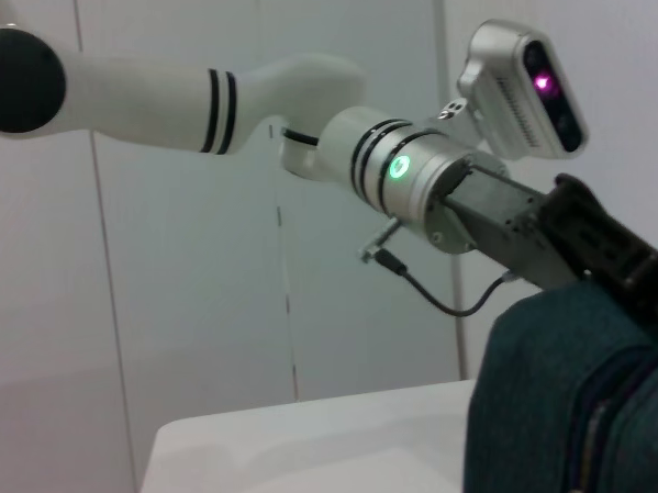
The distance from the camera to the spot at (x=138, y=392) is 1.42 meters.
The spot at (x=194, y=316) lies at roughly 1.40 meters from the camera.
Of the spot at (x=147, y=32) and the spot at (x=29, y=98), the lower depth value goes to the spot at (x=29, y=98).
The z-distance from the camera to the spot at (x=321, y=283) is 1.39 meters.
